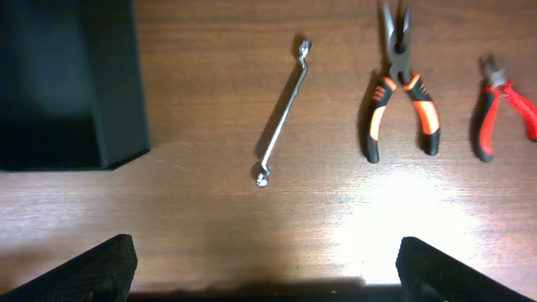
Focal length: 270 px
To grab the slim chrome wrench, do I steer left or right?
right
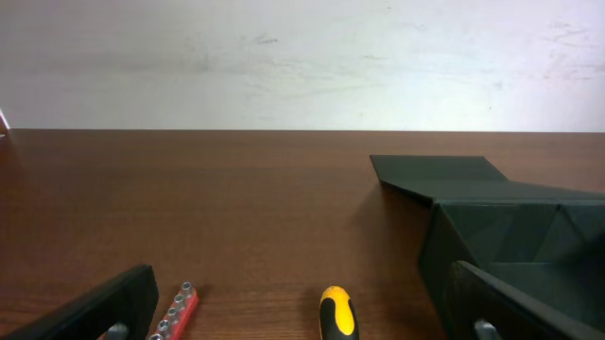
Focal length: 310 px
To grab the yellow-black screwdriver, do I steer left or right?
right
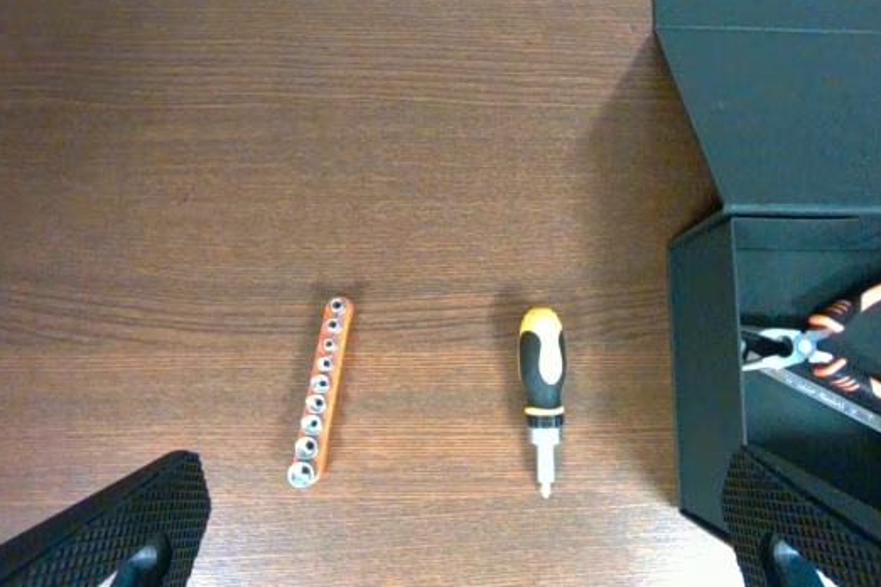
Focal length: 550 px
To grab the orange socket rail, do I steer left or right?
left
